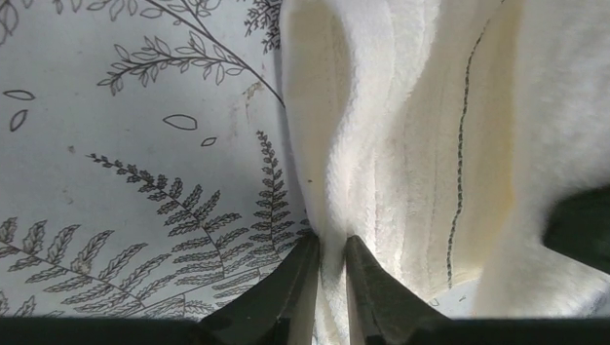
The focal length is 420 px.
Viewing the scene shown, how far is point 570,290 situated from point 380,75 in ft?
0.263

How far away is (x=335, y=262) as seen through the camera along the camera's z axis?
0.142 m

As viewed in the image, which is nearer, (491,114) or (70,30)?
(70,30)

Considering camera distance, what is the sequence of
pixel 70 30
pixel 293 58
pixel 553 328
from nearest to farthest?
pixel 553 328
pixel 70 30
pixel 293 58

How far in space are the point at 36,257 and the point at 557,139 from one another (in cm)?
12.9

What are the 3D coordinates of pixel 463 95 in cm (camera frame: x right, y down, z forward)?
(5.5, -2.7, 14.1)

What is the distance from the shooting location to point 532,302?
0.118 meters

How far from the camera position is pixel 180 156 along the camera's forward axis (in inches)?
4.53

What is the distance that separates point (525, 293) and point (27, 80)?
0.138 m

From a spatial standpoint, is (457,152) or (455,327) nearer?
(455,327)

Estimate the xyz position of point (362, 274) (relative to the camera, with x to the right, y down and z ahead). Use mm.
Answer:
(14, 25, 102)

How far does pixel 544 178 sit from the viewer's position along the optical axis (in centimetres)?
10.0

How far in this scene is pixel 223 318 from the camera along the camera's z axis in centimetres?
7.8

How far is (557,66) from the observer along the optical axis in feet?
0.294

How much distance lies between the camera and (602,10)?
0.081 m

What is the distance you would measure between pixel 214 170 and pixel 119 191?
2.5cm

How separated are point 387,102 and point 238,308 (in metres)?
0.072

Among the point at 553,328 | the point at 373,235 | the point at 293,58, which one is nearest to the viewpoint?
the point at 553,328

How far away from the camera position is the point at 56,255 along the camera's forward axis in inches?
4.26

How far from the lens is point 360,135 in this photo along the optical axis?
0.399ft

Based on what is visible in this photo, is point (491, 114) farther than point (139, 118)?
Yes

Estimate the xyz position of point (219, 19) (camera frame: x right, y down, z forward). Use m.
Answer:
(-0.021, -0.038, 0.107)

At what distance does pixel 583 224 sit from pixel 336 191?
6.6cm
